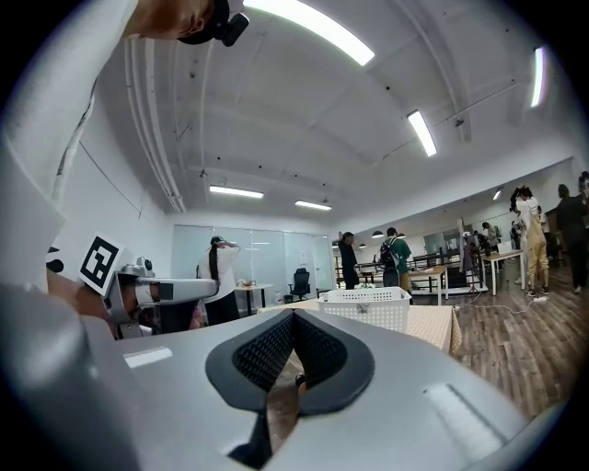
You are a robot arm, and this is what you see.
**Question:** How far away does the surface at 251,219 sit from the point where this was shot (meters)? Round it.
**Answer:** 3.9

**Question:** how far away is the basket located at 366,307 from the camera in this shot
Give it in meters. Round it.
**Answer:** 0.4

**Question:** am i right that the surface at 329,110 is further from camera than the surface at 189,179
True or false?
**Answer:** false

